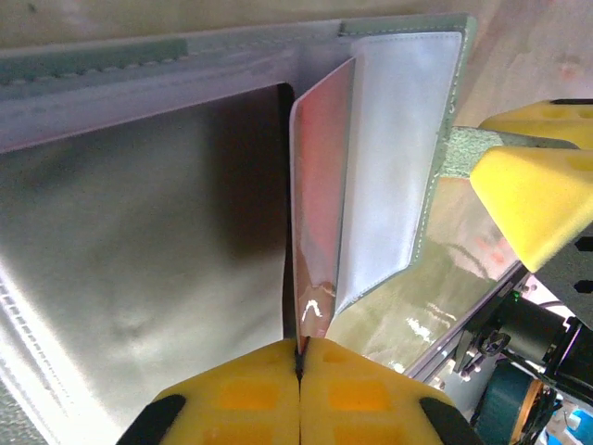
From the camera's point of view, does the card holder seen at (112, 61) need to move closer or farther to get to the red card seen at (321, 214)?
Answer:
farther
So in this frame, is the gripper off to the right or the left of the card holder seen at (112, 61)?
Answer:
right
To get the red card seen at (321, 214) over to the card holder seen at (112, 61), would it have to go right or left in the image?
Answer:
left
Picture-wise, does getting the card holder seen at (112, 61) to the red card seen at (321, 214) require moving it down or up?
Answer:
down
